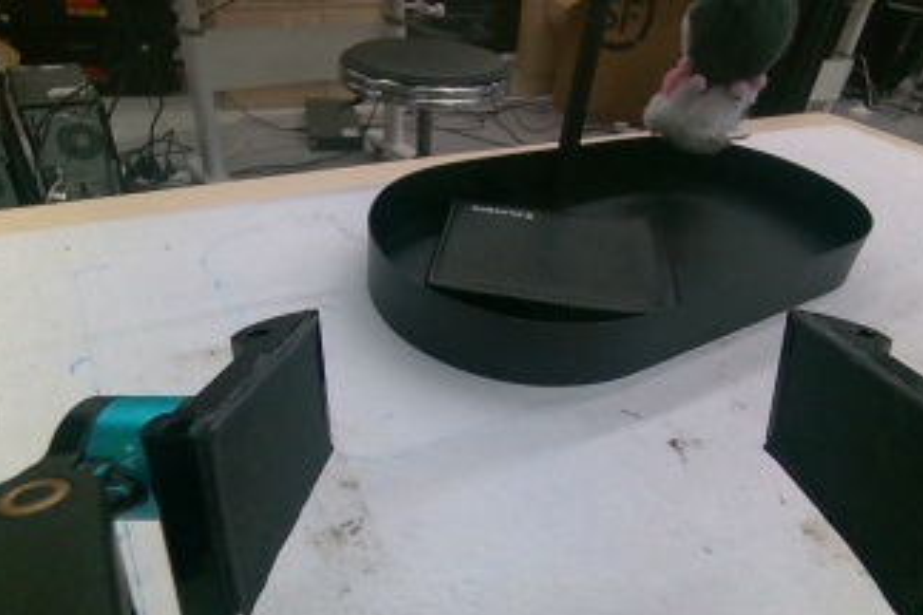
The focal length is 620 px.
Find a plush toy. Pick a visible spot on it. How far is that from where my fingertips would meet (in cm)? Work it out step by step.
Where the fingertips would meet: pixel (548, 382), depth: about 11.4 cm
Plush toy: pixel (736, 32), depth: about 34.8 cm
Forward = object depth - fingertip depth = 34.8 - 11.4 = 23.4 cm
Right of the fingertips: about 12.6 cm
Down from the fingertips: about -18.3 cm
Straight-line distance = sqrt(forward^2 + right^2 + down^2) = sqrt(23.4^2 + 12.6^2 + (-18.3)^2) = 32.3 cm
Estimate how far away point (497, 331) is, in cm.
22.9
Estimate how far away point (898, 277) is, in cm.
35.2
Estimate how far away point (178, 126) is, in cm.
188.7
